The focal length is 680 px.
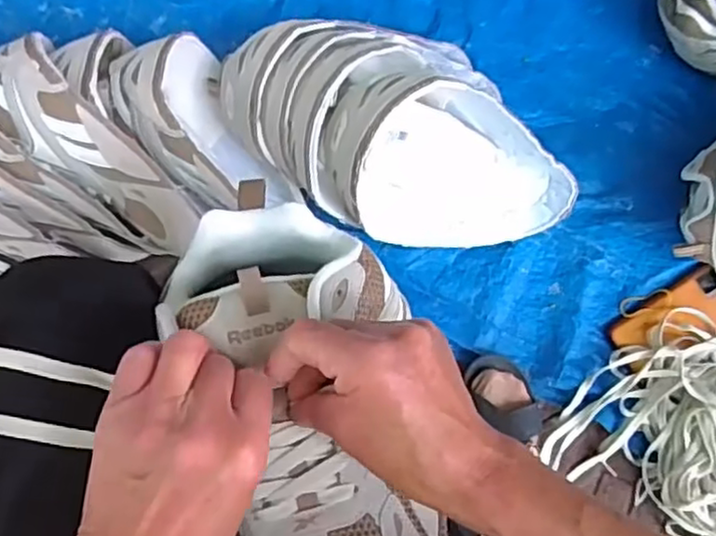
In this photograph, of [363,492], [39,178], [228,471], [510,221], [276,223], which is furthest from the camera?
[510,221]

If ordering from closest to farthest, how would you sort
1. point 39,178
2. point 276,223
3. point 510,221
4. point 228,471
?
point 228,471
point 276,223
point 39,178
point 510,221

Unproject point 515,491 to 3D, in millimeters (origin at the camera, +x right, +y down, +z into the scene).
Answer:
(66, 95, 279)

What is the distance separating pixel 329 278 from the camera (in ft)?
1.133

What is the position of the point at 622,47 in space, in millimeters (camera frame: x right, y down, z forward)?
(295, -243, 763)

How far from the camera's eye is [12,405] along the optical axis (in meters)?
0.309

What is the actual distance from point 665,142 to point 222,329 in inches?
24.14

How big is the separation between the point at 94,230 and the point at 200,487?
430mm

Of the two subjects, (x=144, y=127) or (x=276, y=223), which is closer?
(x=276, y=223)

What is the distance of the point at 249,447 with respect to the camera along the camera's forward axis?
27.0 centimetres

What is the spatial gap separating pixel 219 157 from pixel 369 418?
0.510 metres

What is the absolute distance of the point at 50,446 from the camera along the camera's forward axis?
0.308 metres

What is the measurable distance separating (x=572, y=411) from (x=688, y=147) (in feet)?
1.078

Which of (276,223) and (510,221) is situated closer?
(276,223)

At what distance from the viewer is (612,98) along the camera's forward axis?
75.1 cm

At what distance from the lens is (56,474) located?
0.310 meters

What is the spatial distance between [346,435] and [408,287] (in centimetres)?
43.7

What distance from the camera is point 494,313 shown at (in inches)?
28.14

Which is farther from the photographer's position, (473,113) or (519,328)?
(519,328)

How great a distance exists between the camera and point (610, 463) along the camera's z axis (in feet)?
2.274

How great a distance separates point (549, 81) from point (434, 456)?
58.2cm

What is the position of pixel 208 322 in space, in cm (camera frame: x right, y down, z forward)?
(-7.5, 2.8, 34.5)

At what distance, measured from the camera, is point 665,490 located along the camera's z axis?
0.662 metres
